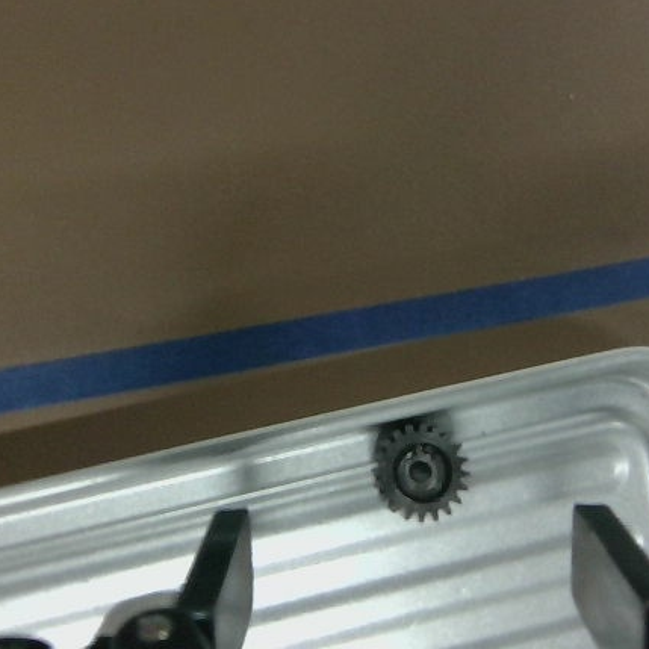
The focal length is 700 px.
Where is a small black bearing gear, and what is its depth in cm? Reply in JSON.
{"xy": [419, 471], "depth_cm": 15.8}
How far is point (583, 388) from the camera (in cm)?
16.9
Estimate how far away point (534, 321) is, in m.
0.17
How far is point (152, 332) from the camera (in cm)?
16.3
